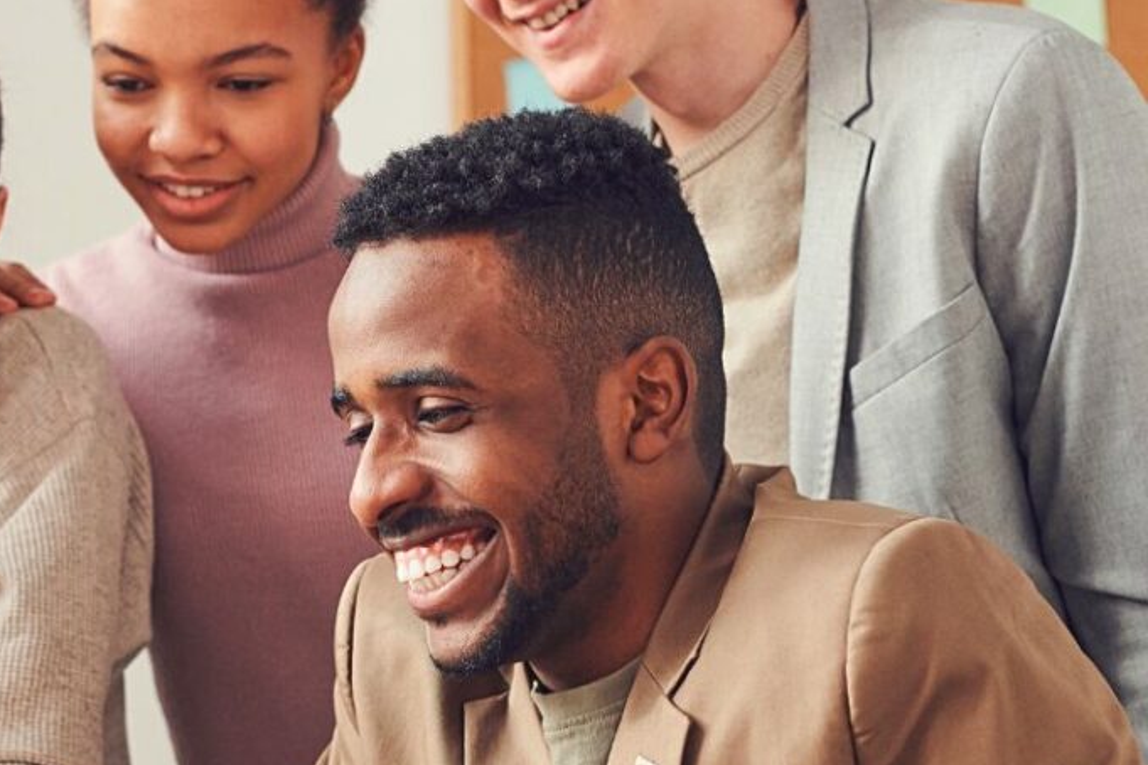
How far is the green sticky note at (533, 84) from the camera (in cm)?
350.4
